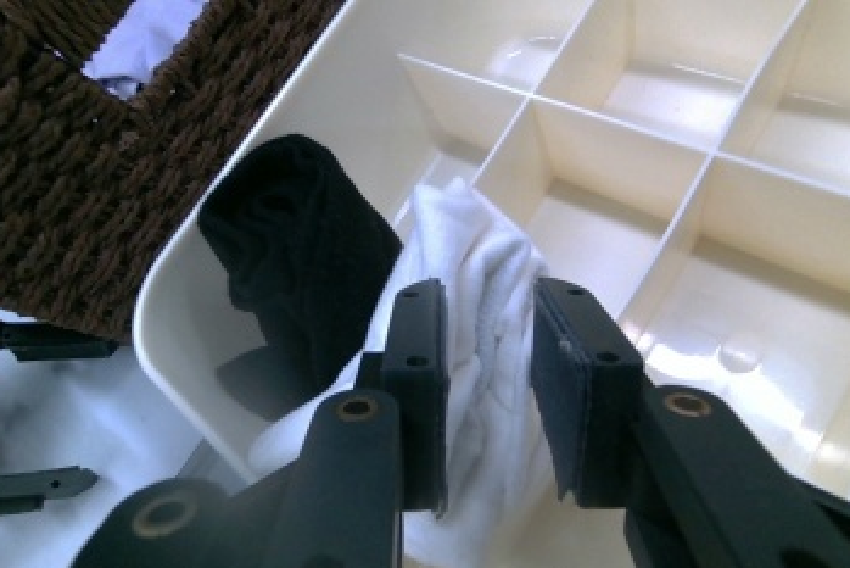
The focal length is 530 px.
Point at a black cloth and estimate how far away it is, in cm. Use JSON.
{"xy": [305, 244], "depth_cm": 13.9}
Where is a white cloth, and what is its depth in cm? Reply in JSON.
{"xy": [152, 30], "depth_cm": 31.0}
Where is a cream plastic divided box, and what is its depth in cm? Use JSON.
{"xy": [661, 91], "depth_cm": 19.9}
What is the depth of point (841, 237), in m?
0.135
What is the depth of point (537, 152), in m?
0.182
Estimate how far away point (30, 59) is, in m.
0.168
